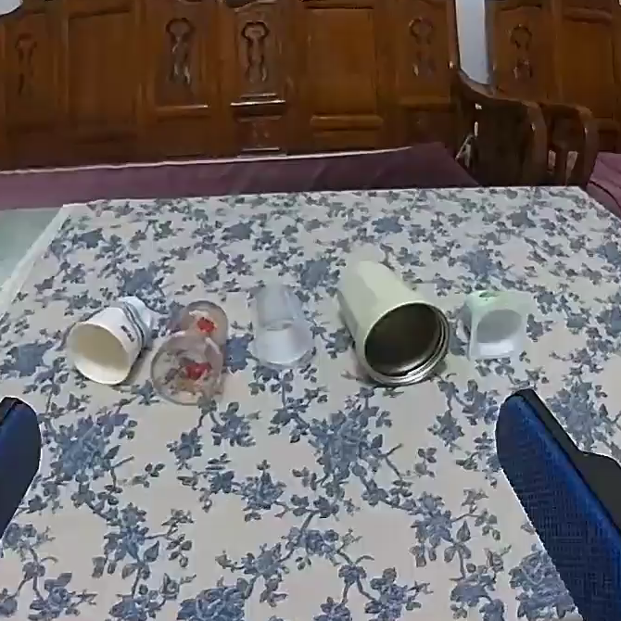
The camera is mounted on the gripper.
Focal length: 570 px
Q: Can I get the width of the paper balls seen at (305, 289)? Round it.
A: I'd need a view that shows the paper balls, and this one doesn't.
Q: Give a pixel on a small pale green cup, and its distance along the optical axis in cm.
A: (496, 325), 55 cm
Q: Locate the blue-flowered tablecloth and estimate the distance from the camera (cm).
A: (318, 490), 42 cm
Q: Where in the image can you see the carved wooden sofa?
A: (179, 73)
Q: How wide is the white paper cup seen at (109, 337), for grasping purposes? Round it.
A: around 6 cm
